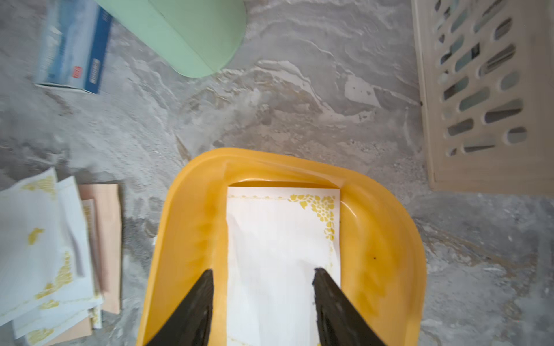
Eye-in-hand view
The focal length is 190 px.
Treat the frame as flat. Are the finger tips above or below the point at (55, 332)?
Above

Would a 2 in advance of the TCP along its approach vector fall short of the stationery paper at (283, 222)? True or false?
True

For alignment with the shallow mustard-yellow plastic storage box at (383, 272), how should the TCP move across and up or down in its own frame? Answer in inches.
3.1 in right and 1.1 in down

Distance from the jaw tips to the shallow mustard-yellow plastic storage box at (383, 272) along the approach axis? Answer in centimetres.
2.7 cm

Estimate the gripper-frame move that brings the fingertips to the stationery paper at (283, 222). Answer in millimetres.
14 mm right, 27 mm down and 71 mm forward

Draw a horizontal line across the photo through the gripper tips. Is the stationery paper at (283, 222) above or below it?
Above

